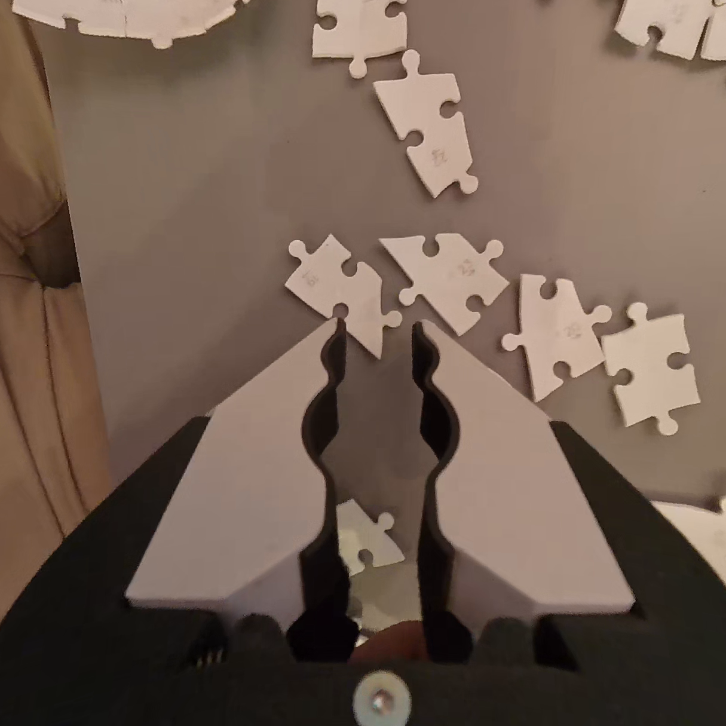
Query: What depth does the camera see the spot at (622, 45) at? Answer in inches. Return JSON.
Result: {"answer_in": 5.7}
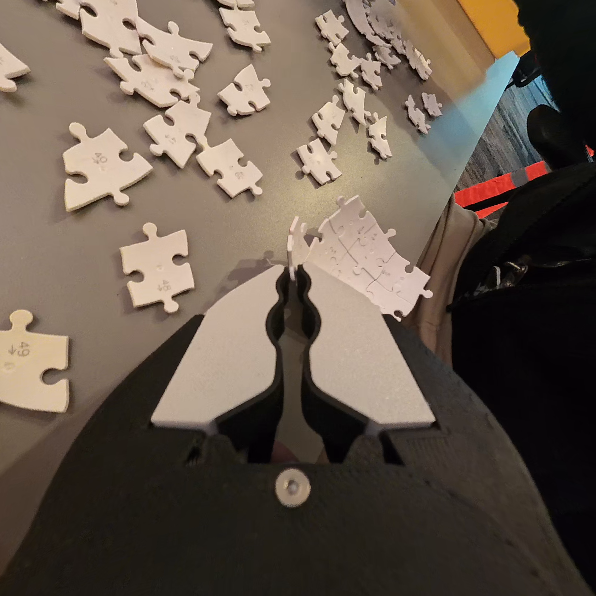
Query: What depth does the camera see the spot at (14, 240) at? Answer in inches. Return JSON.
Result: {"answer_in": 3.9}
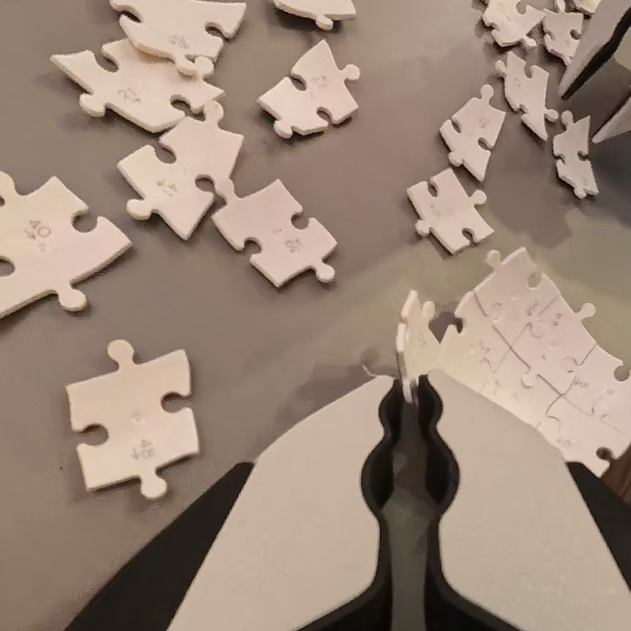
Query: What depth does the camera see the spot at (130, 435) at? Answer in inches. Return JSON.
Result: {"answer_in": 5.2}
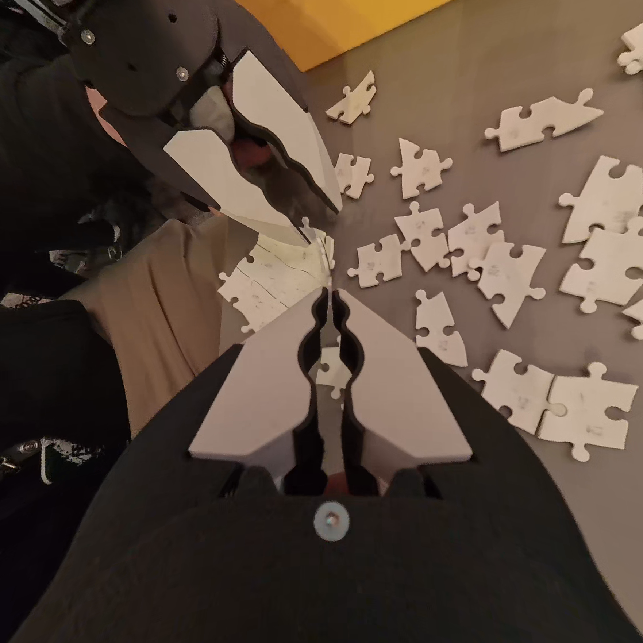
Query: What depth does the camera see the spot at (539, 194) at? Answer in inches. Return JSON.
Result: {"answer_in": 5.6}
